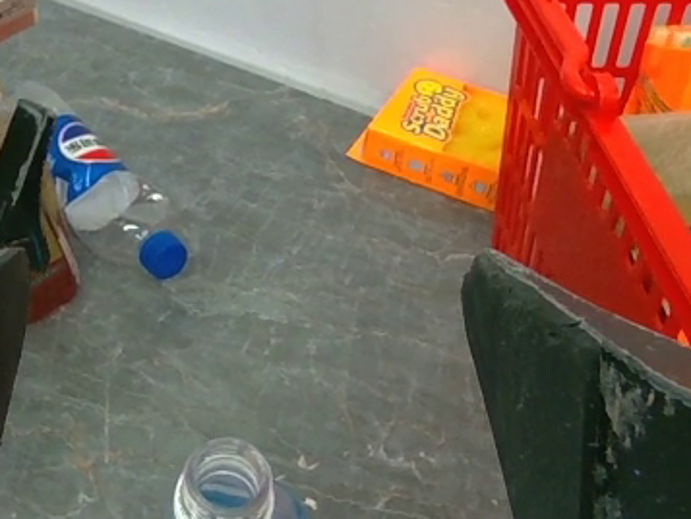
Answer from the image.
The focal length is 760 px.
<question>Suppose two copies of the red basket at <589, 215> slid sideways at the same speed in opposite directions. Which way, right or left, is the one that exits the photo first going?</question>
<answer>right</answer>
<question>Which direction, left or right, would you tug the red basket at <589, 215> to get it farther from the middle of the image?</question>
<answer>right</answer>
